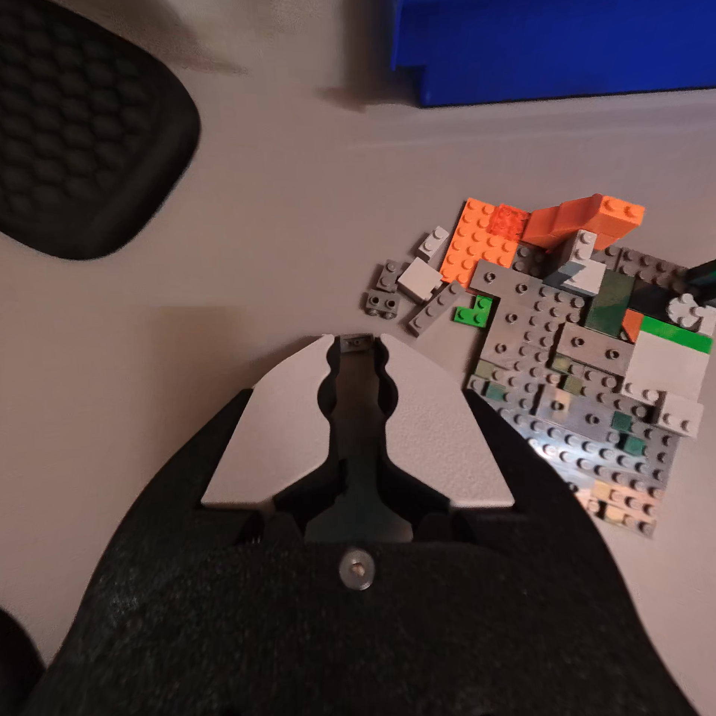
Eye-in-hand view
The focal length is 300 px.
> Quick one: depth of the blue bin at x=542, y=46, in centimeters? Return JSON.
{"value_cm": 13.9}
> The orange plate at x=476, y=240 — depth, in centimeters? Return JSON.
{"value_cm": 15.4}
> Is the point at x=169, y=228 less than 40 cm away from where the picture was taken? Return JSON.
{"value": true}
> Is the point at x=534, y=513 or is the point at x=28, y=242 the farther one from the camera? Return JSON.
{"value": "point at x=28, y=242"}
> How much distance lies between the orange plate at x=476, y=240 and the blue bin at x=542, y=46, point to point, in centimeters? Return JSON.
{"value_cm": 8.8}
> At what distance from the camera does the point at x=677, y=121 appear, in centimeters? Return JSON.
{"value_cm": 16.3}
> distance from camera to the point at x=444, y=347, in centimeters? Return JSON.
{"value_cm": 15.2}
